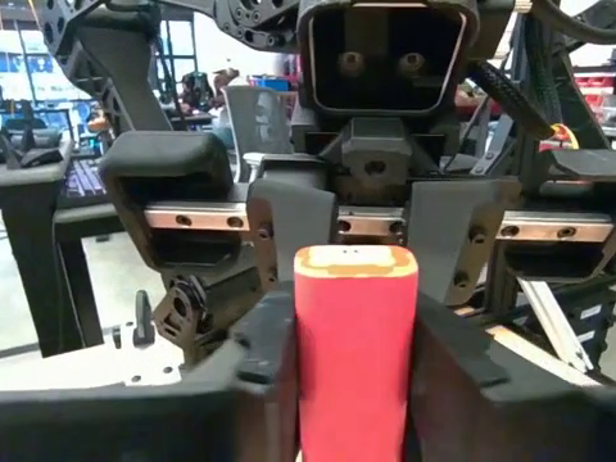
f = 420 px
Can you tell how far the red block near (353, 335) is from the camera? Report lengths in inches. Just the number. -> 3.2
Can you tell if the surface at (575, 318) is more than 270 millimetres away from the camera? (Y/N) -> Y
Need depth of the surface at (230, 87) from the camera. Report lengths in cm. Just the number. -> 219.4
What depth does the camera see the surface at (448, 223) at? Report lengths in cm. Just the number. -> 12.9
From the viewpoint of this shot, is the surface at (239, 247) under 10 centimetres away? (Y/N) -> N
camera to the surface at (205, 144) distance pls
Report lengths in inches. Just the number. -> 5.6
